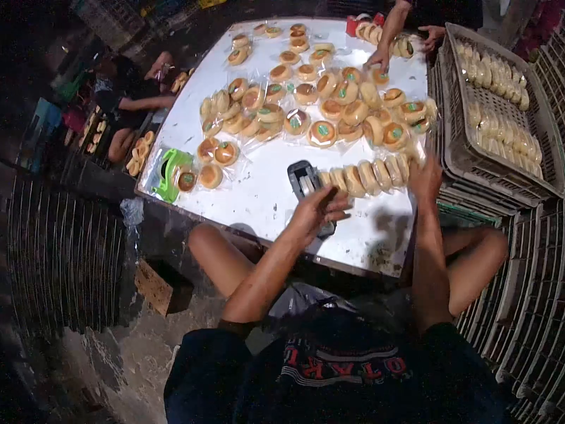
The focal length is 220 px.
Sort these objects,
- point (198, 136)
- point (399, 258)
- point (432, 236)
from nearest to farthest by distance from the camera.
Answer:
point (432, 236) < point (399, 258) < point (198, 136)

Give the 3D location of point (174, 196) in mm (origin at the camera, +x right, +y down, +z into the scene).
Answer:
(-424, -60, 768)

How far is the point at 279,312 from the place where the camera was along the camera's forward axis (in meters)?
0.444

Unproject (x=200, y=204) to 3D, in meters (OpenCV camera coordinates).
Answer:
(-0.297, -0.028, 0.750)

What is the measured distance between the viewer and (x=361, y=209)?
0.597 meters

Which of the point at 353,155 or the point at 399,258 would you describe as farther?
the point at 353,155

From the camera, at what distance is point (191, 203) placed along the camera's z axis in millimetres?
763

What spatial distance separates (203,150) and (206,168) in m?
0.082

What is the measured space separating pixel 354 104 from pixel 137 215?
1.268 meters

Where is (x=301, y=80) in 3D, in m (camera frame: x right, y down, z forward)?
(0.058, -0.508, 0.725)

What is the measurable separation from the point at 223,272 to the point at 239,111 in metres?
0.571

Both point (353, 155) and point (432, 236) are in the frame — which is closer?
point (432, 236)

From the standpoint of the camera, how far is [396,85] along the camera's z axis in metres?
0.661

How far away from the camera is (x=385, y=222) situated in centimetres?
56.7

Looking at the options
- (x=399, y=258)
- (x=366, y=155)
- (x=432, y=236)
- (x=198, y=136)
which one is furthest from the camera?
(x=198, y=136)

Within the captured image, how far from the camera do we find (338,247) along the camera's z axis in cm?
59.7

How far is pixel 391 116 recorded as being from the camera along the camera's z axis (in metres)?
0.589

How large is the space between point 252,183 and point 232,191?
0.255 ft

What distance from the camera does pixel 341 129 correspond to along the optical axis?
63.0 cm

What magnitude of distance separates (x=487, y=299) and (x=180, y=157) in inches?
49.55

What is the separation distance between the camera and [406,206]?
55.3cm

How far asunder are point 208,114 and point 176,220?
22.88 inches
